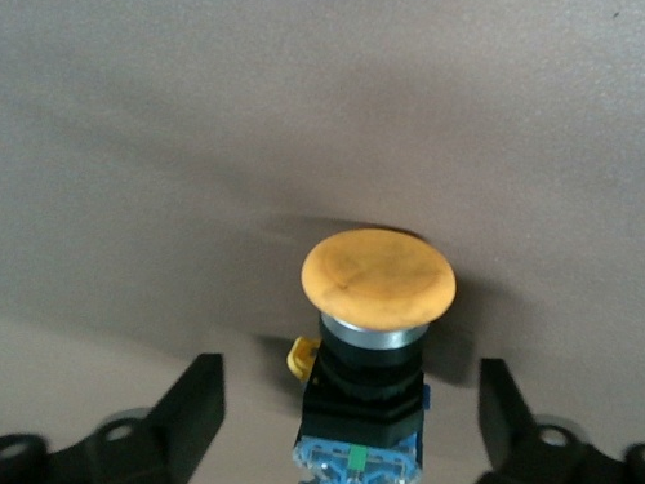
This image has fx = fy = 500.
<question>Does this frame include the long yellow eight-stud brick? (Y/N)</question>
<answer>N</answer>
